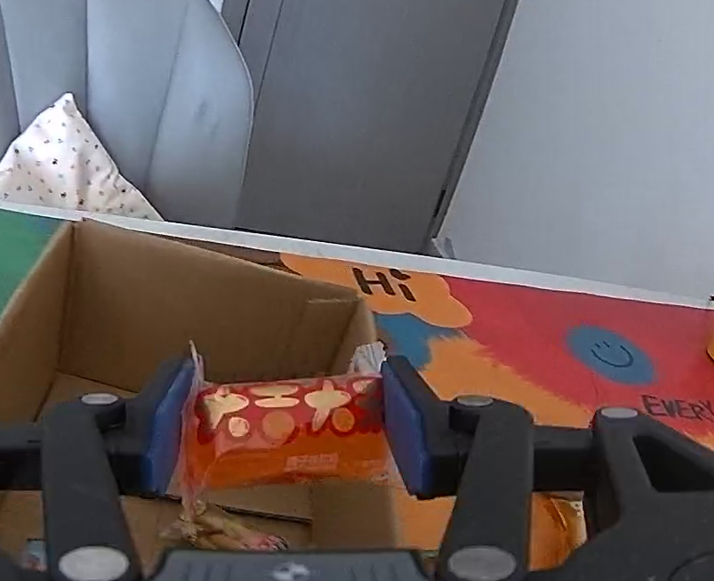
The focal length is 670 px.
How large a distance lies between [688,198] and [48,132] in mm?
1134

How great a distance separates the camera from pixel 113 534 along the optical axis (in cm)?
6.6

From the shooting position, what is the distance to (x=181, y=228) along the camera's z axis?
0.542 metres

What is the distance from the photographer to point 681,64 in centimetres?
120.8

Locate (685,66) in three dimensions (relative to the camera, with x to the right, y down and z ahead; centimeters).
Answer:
(69.3, -43.9, 119.8)

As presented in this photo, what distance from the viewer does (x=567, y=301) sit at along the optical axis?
2.087ft

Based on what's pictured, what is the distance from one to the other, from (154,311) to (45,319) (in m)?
0.057

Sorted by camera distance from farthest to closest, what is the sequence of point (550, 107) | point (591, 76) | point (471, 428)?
point (550, 107) → point (591, 76) → point (471, 428)

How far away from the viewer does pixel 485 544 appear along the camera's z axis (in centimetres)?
6.8

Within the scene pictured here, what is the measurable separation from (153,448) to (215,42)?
0.891m

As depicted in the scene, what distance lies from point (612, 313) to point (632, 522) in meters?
0.620

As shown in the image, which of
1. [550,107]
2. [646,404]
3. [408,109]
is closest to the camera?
[646,404]

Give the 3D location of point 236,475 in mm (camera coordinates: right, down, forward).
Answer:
(-24, 39, 133)

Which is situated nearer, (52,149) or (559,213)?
(52,149)

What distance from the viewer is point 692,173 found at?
3.869 feet

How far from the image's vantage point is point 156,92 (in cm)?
88.8

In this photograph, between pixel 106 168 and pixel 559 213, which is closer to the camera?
pixel 106 168

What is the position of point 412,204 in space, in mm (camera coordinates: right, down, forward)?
(186, -286, 2199)

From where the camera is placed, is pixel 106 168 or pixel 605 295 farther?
pixel 106 168

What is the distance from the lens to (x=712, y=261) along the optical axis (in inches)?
43.70

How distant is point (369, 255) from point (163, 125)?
470mm

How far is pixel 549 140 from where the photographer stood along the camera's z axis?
66.10 inches

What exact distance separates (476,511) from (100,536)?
0.043m
